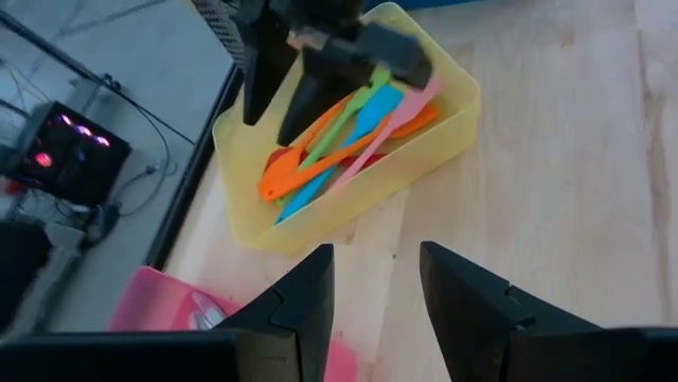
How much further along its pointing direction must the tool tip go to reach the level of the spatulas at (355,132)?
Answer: Roughly 29.1 cm.
